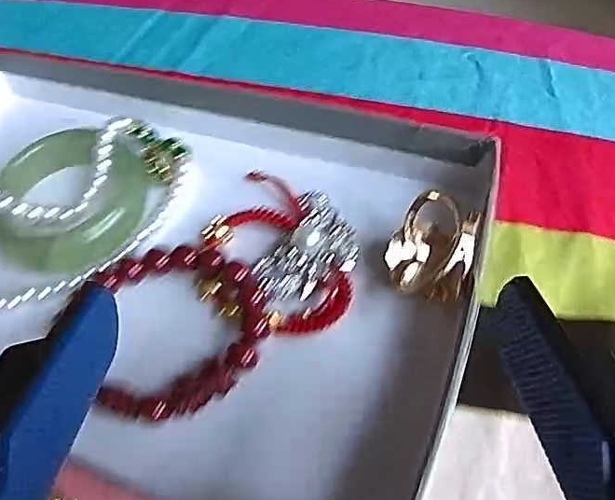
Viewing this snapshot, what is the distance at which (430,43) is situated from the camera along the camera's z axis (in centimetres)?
32.1

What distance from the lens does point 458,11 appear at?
34.1 cm

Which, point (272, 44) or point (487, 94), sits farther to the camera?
point (272, 44)

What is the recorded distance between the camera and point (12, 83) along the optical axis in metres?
0.302

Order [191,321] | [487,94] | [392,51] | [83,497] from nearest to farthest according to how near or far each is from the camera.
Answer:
[83,497], [191,321], [487,94], [392,51]

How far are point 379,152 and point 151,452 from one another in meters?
0.155

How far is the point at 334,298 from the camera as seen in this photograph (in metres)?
0.214

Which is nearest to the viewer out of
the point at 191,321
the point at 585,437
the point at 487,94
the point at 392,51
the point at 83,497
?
the point at 585,437

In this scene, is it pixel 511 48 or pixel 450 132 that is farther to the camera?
pixel 511 48

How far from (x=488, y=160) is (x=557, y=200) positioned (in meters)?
0.049

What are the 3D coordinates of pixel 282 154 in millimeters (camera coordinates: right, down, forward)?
(-11, -44, 264)

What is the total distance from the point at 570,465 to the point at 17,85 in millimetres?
335

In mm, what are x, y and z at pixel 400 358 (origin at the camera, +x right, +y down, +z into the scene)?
(33, 39, 202)

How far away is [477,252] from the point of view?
191 millimetres

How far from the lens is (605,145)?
262mm

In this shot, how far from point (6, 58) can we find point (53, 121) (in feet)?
0.180

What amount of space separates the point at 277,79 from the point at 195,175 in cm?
8.5

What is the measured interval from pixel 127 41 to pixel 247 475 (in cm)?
28.6

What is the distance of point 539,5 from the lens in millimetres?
609

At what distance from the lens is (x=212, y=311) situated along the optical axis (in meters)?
0.219

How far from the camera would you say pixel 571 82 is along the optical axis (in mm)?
292

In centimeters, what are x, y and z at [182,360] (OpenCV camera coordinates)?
(-4.6, 4.2, 20.7)
